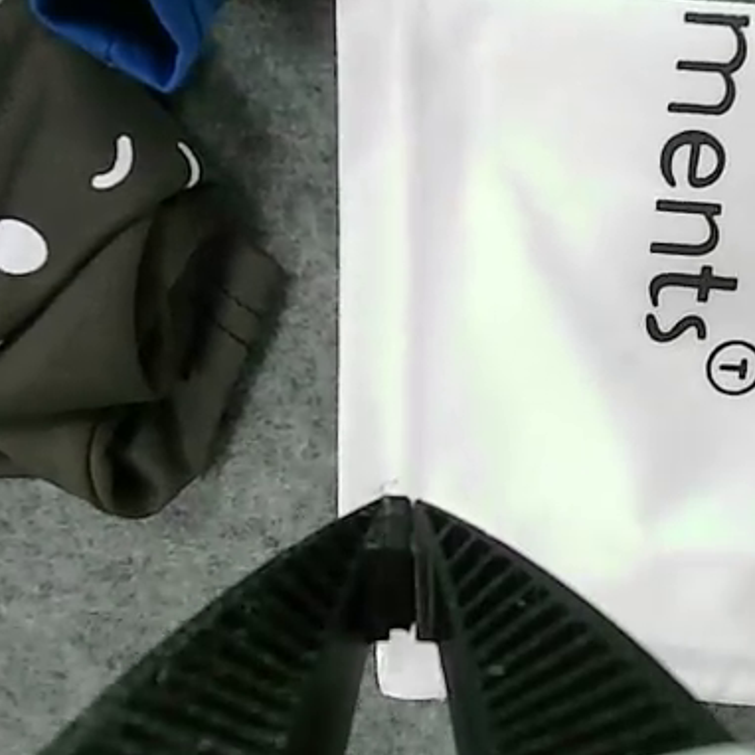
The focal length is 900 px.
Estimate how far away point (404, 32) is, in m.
0.18
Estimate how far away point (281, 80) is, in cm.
18.8
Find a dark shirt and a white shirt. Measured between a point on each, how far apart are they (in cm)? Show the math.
Dark shirt: pixel (68, 346), depth ≈ 16.9 cm
White shirt: pixel (580, 388), depth ≈ 18.7 cm
Gap across the image ≈ 9.9 cm
Depth gap = 18.7 − 16.9 = 1.8 cm
Straight-line distance = √(gap across the image² + depth gap²) = √(9.9² + 1.8²) = 10.1 cm
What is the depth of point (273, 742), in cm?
8.3
